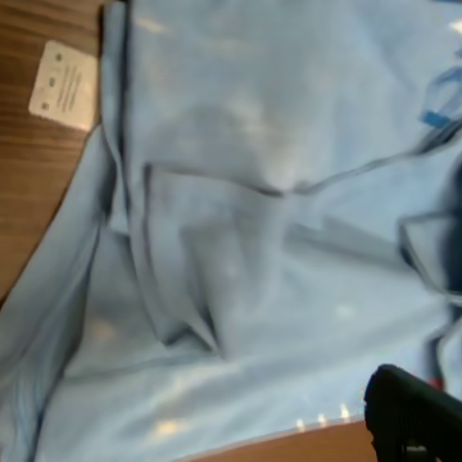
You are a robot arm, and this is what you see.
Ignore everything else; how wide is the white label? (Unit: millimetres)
Looks like 22 mm.
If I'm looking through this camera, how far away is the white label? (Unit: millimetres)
The depth is 150 mm.
